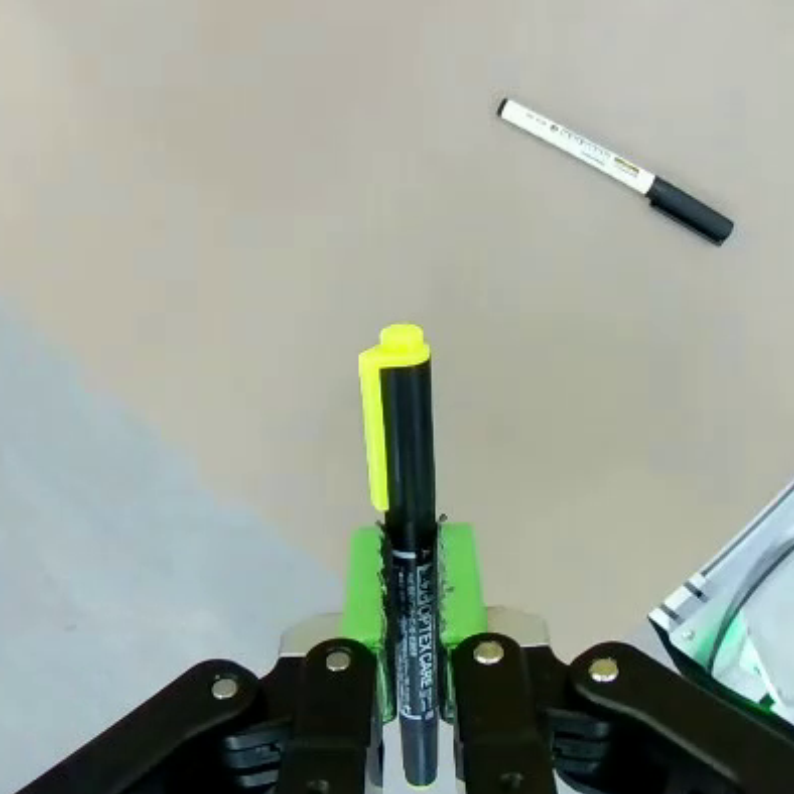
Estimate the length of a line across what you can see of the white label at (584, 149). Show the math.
True size ≈ 8.7 cm
Endpoints: (502, 105), (649, 185)
Apparent size = √((649 − 502)² + (185 − 105)²) = 167 px
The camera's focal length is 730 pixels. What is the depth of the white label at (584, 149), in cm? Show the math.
Depth = focal length × true size ÷ apparent size = 730 × 8.7 ÷ 167 = 38.0 cm
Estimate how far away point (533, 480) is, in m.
0.416
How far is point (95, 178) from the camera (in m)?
0.413
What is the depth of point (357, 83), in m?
0.373
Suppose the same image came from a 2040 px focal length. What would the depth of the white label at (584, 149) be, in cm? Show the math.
Depth = focal length × true size ÷ apparent size = 2040 × 8.7 ÷ 167 = 106.3 cm
